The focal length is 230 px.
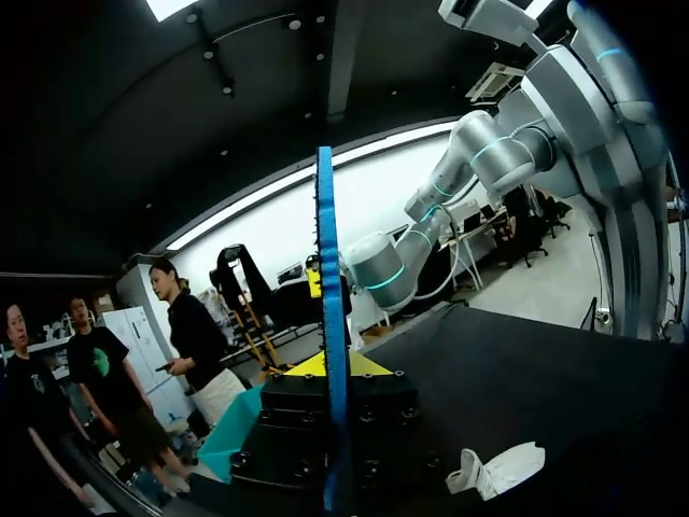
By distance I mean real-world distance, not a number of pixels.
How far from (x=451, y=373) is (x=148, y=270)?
3953 millimetres

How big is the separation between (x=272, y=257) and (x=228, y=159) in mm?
1637

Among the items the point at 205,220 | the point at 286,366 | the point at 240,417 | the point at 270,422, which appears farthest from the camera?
the point at 205,220

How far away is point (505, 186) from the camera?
34.6 cm

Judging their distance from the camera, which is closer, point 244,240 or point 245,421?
point 245,421

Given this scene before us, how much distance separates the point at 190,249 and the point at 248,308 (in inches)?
69.21

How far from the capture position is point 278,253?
10.379ft

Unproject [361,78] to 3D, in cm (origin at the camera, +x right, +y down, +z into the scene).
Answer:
(26.2, -258.7, 238.2)

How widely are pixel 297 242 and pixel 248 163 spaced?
140.2 centimetres

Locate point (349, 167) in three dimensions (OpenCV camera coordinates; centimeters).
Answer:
(10.8, -149.4, 331.2)

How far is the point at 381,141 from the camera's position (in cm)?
301.1

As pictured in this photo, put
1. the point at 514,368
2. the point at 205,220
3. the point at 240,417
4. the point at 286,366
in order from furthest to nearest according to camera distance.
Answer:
the point at 205,220, the point at 286,366, the point at 240,417, the point at 514,368

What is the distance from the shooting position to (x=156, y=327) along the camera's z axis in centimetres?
233.0

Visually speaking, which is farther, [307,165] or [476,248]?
[476,248]

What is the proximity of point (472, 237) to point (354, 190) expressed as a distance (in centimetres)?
207.2

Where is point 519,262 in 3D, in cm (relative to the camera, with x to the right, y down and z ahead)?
(263.4, -2.4, 263.7)

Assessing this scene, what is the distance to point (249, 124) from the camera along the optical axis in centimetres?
242.9

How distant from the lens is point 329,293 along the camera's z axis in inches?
3.03

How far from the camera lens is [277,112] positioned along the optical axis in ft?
8.103

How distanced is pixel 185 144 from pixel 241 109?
0.844 meters

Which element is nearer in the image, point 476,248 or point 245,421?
point 245,421

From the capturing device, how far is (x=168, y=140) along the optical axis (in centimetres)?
179.5

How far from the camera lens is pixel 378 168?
3.339m
